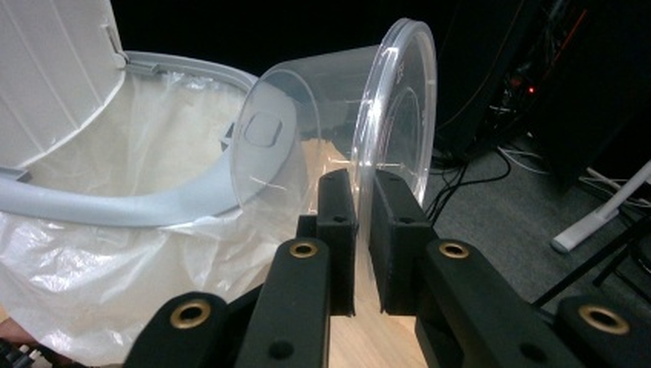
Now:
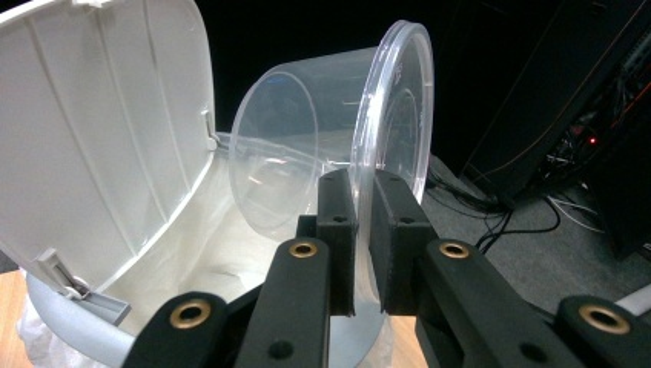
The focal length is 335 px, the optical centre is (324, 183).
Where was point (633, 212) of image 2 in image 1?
[569, 149]
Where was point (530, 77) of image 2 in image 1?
[463, 29]
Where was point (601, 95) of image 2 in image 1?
[533, 46]
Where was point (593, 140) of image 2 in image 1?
[531, 89]
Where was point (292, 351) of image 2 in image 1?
on the gripper
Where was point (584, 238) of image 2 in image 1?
[532, 181]
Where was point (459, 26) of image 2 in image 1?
out of view
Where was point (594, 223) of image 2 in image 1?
[540, 166]
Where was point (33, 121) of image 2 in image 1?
out of view
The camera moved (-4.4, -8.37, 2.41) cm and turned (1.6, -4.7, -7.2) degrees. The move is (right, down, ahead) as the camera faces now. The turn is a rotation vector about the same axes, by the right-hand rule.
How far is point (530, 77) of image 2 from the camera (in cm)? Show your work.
Same point in image 1: (463, 29)
Lens distortion: small
Corrected for the turn = (463, 29) rotated by (-1.6, 4.7, 7.2) degrees = (513, 55)
Disparity in y = 55 - 77 = -22 px
Pixels from centre = 55 - 183 = -128 px
Depth = (focal length * move down - pixels from centre * move ahead) / disparity = (335 * (-8.37) - (-128) * 2.41) / (-22) = (-2803.95 - (-308.48)) / (-22) = -2495.47 / (-22) = 113.4 cm
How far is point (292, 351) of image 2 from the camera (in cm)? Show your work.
Same point in image 1: it moves with the camera, so can't triangulate
Estimated depth: about 4.8 cm
